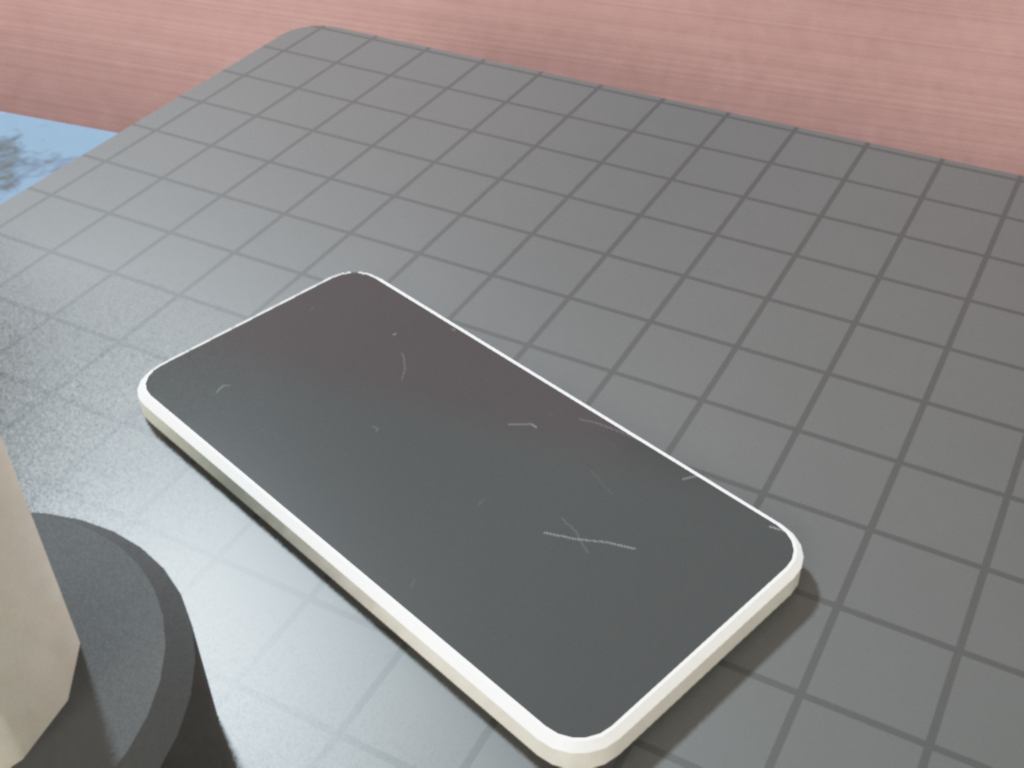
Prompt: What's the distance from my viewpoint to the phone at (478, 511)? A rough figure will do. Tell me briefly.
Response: Roughly 0.25 m from the viewpoint.

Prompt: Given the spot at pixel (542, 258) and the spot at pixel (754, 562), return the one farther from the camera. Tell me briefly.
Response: the spot at pixel (542, 258)

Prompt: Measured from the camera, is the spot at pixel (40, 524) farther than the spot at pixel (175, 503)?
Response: no

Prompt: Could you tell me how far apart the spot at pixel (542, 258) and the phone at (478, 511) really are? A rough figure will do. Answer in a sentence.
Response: That's roughly 0.11 m.

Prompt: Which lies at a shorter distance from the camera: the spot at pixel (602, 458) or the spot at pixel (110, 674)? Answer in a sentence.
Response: Pretty sure it's the spot at pixel (110, 674).

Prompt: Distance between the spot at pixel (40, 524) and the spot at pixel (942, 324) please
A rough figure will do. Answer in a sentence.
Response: That's roughly 0.22 m.

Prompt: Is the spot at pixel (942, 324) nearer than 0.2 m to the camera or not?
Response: no

